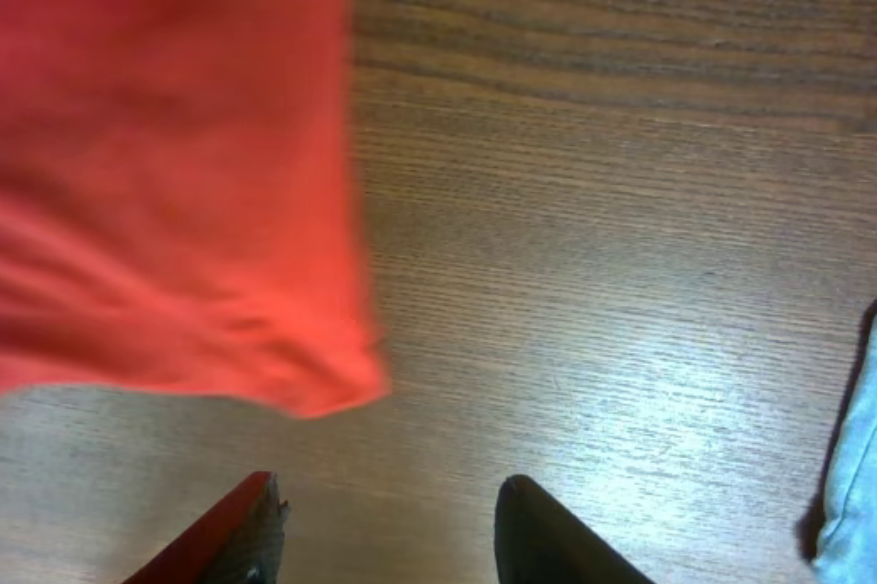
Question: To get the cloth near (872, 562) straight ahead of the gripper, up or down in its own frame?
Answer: It's down.

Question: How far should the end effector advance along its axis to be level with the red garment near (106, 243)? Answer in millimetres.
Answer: 138 mm in the pointing direction.

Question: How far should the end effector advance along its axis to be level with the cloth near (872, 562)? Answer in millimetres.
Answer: 87 mm in the pointing direction.

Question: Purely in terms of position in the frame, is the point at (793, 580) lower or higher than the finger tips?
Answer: The point at (793, 580) is lower in the frame.

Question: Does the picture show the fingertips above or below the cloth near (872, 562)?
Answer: The fingertips appear above the cloth near (872, 562) in the picture.

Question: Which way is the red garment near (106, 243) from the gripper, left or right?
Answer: Looks like left.

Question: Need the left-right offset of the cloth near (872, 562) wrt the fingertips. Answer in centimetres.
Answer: Looks like 19.7 cm to the right.

